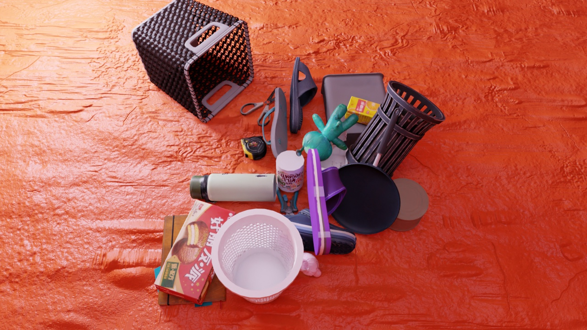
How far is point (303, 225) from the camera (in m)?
1.032
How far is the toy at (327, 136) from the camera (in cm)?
111.5
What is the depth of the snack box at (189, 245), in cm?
104.6
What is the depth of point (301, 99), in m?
1.269
